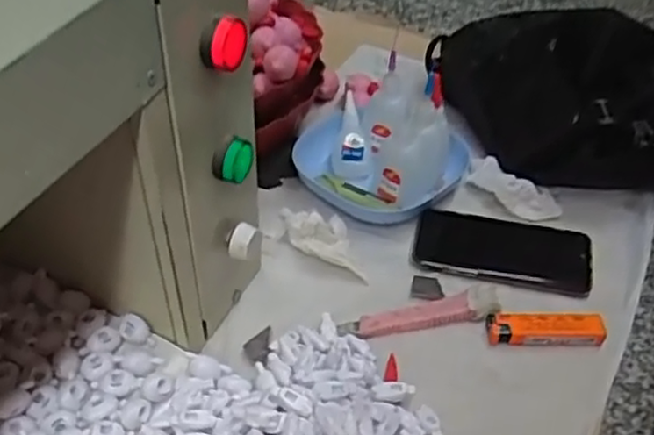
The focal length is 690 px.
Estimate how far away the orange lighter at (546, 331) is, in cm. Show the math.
Edge pixels: (485, 329), (606, 329)
Actual span across the view ≈ 8.8 cm
Span in pixels = 606 - 485 = 121 px
Depth = focal length × actual span / span in pixels = 690 × 8.8 / 121 = 50.2 cm
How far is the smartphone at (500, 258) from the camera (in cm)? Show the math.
Edge pixels: (414, 235), (591, 267)
Actual span across the view ≈ 14.7 cm
Span in pixels = √((591 - 414)² + (267 - 235)²) = 180 px
Depth = focal length × actual span / span in pixels = 690 × 14.7 / 180 = 56.4 cm
